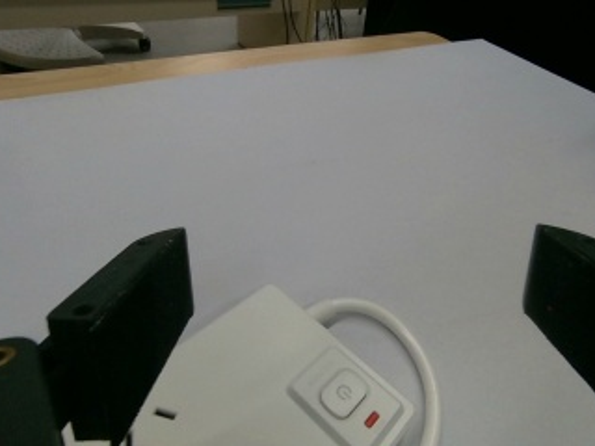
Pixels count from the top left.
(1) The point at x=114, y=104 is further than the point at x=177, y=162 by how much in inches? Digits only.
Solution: 2.0
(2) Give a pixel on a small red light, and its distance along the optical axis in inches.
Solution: x=370, y=420, 5.8 inches
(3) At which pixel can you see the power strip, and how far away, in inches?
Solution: x=274, y=381, 6.2 inches
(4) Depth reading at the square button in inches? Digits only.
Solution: 6.0
